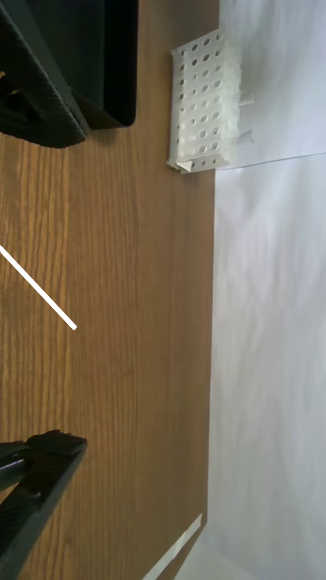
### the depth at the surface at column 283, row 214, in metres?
Roughly 0.549 meters from the viewpoint.

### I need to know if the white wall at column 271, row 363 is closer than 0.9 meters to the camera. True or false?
True.

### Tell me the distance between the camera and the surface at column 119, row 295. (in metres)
Close to 0.379 meters.

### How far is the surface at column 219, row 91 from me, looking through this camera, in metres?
It's roughly 0.416 meters from the lens.

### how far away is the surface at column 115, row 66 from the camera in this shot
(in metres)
About 0.324 meters.

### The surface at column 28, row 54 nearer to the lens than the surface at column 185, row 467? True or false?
True.

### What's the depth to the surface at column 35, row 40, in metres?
I'd estimate 0.061 meters.

